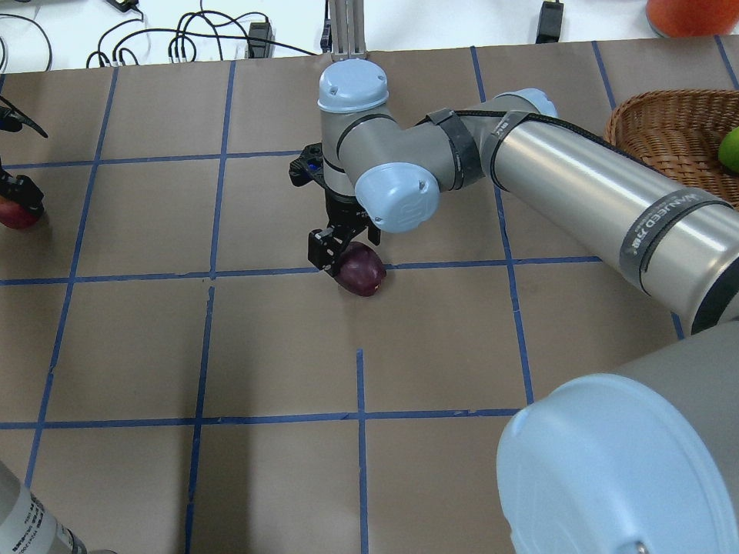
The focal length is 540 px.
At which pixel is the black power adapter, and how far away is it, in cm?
(550, 18), 117.0 cm
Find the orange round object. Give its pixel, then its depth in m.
(680, 18), 1.097 m
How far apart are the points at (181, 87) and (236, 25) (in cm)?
25.2
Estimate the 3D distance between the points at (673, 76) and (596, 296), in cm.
49.0
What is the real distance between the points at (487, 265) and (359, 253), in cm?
21.6
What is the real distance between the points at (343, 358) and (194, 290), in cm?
27.3
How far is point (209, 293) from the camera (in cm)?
87.6
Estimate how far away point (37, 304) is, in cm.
89.2
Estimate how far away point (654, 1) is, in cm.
114.1
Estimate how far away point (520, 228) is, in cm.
90.0
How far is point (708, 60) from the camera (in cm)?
102.1
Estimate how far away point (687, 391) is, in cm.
22.5
